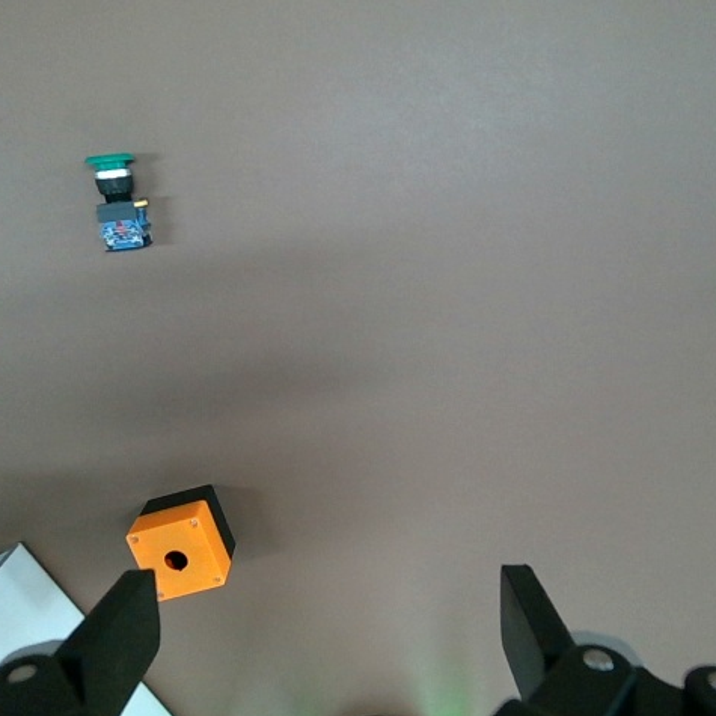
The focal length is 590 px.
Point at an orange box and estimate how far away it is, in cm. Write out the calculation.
Pixel: (178, 538)
Opposite edges: (134, 556), (230, 530)
Size in the image = √((230 - 134)² + (556 - 530)²) = 99 px
Physical size ≈ 9.3 cm
Distance from the camera = focal length · physical size / size in the image = 590 · 9.3 / 99 = 55.4 cm
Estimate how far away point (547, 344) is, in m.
0.57
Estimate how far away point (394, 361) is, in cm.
56.6
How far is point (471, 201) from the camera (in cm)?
52.4
